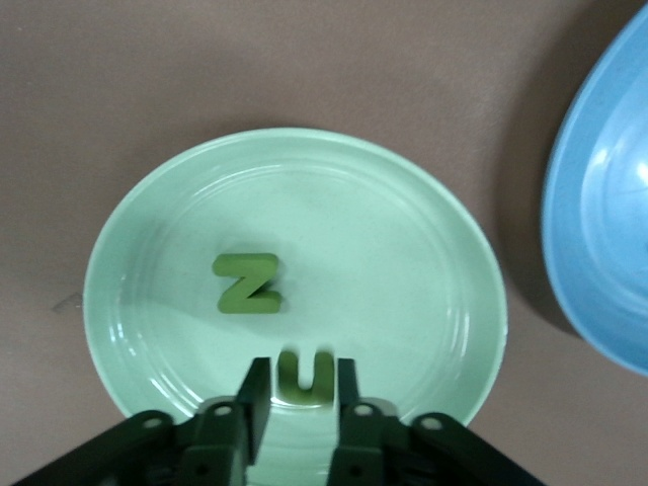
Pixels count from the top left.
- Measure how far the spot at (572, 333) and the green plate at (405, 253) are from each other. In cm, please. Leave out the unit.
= 10.7
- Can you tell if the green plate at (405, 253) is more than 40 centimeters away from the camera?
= no
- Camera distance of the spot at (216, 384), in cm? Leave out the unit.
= 22.1
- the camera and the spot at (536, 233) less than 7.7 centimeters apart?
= no
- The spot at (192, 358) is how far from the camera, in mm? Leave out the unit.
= 215
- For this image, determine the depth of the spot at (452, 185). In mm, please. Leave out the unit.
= 185
